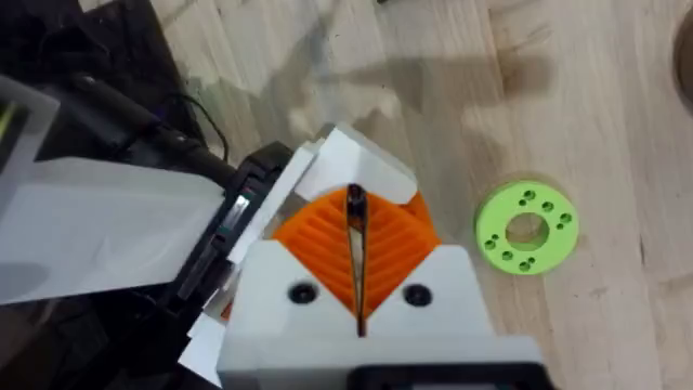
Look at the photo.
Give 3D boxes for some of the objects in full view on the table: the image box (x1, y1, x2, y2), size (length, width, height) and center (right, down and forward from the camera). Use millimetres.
green plastic ring: [475, 181, 579, 275], [89, 84, 20], [164, 29, 365] mm

